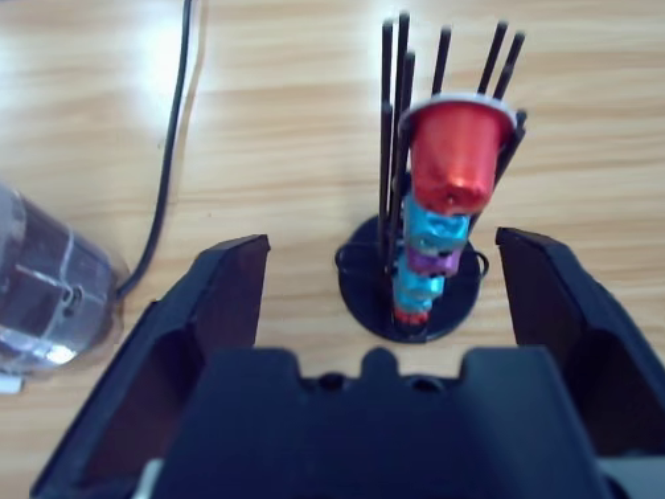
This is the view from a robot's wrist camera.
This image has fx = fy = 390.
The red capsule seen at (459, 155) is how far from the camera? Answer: Around 11 centimeters.
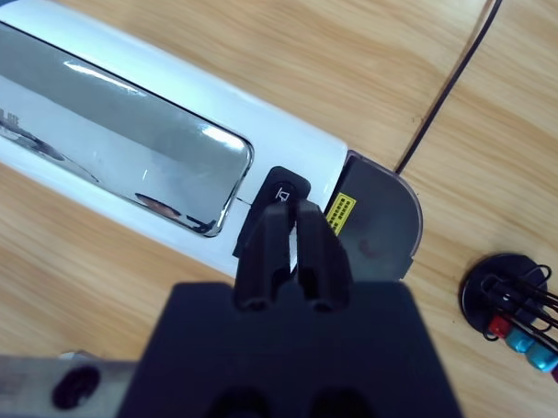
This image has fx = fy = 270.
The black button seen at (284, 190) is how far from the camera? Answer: Around 12 centimeters.
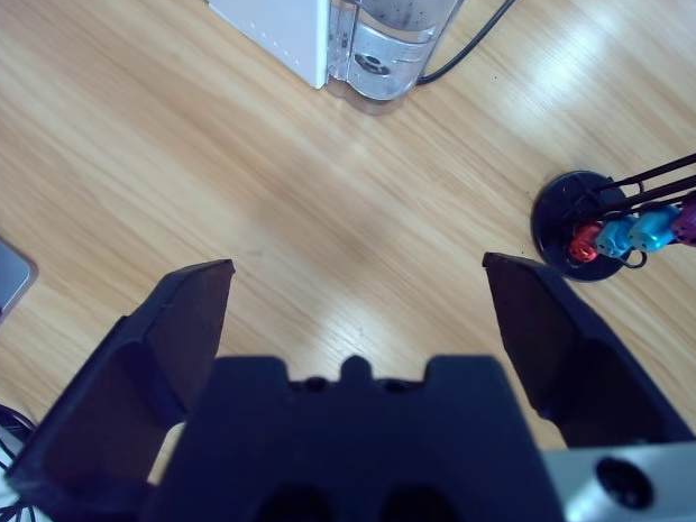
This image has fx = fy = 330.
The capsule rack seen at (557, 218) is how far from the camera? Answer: Around 32 centimeters.
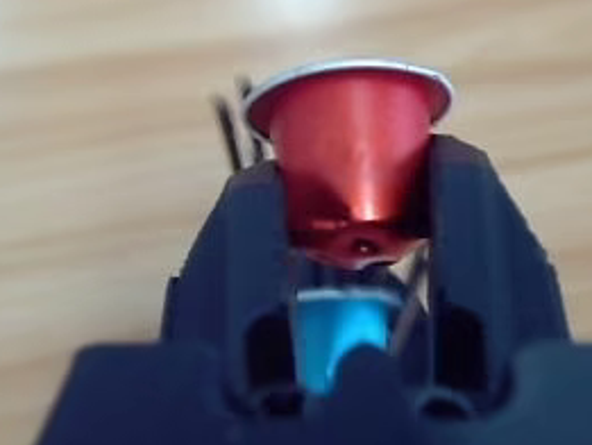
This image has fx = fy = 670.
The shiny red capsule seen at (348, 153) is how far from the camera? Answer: Around 10 centimeters.
